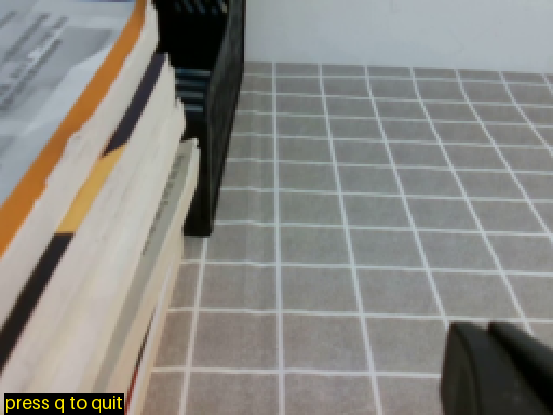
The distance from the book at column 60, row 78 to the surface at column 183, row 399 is 16 centimetres.
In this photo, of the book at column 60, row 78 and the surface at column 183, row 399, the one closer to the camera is the book at column 60, row 78.
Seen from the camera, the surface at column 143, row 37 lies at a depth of 22 centimetres.
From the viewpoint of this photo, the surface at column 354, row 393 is 27 centimetres away.
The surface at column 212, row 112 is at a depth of 32 centimetres.
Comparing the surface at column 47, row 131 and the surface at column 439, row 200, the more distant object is the surface at column 439, row 200.
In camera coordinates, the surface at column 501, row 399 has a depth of 8 centimetres.
